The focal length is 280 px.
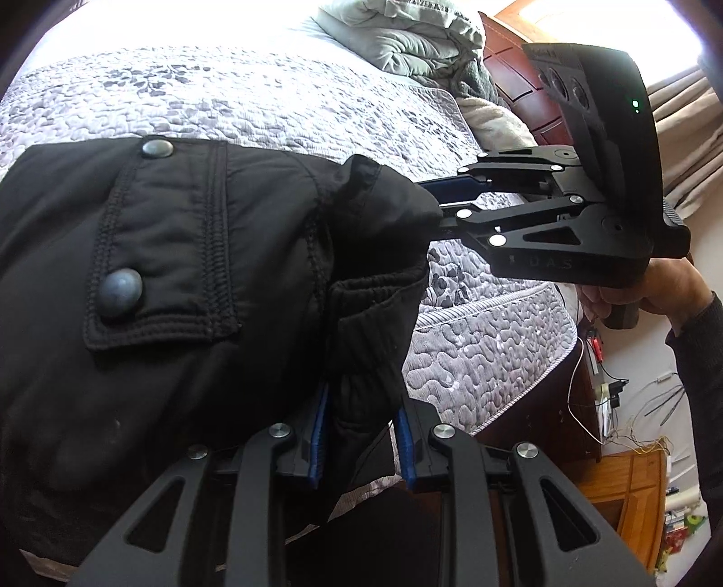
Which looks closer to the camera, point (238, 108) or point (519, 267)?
point (519, 267)

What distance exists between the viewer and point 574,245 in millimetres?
82

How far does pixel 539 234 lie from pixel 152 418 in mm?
157

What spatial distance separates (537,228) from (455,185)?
6.8 centimetres

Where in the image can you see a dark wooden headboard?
[519, 86]

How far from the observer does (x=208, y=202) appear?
0.101 metres

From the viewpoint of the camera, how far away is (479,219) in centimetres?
10.6

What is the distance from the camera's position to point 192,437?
0.081 metres

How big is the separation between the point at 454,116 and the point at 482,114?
0.420 ft

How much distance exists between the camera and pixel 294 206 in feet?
0.348

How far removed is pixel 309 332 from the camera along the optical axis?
10.7 centimetres

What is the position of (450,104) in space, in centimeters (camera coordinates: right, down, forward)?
(27.2, -61.2, 64.1)

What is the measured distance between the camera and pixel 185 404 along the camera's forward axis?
7.8 cm

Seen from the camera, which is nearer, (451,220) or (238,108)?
(451,220)

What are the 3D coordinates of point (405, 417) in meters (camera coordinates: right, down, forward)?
(0.016, 0.040, 0.094)

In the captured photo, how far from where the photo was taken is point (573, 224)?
0.083 meters

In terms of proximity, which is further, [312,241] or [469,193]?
[469,193]

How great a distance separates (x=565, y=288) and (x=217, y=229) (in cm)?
93.2
